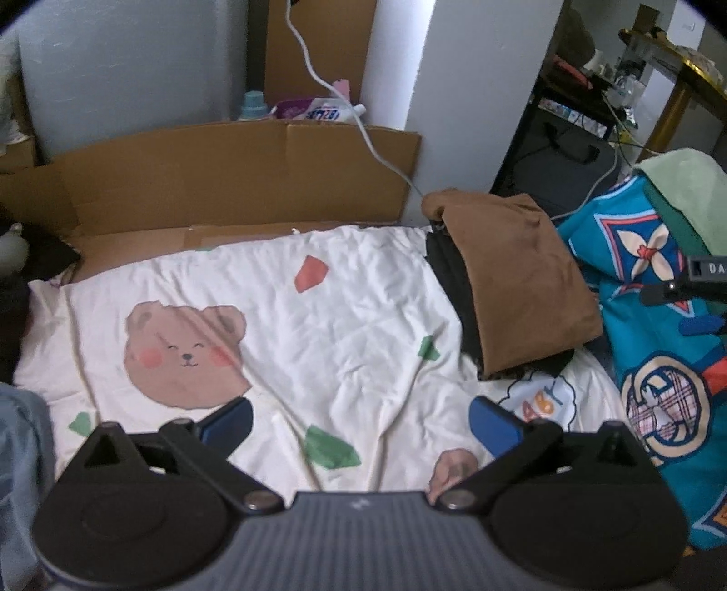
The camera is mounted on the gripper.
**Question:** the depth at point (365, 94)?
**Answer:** Roughly 652 mm from the viewpoint.

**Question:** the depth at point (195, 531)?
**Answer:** Roughly 47 mm from the viewpoint.

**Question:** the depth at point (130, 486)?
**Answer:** Roughly 55 mm from the viewpoint.

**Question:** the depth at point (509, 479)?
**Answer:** Roughly 65 mm from the viewpoint.

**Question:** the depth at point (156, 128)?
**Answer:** Roughly 455 mm from the viewpoint.

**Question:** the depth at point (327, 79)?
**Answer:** Roughly 644 mm from the viewpoint.

